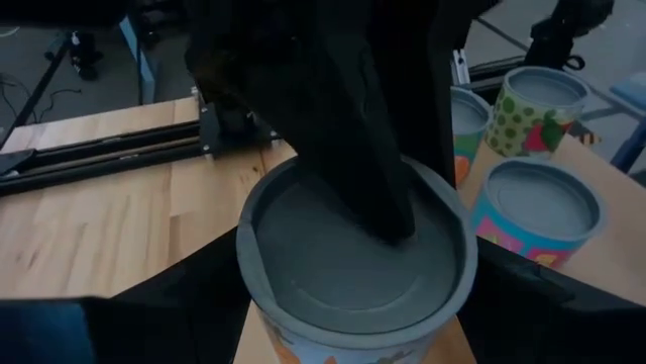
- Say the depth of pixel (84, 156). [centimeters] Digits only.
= 51.9
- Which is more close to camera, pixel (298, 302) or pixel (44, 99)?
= pixel (298, 302)
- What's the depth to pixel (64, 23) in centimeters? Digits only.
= 8.6
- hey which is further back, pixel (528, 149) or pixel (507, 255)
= pixel (528, 149)
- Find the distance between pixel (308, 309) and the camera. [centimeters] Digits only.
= 8.1
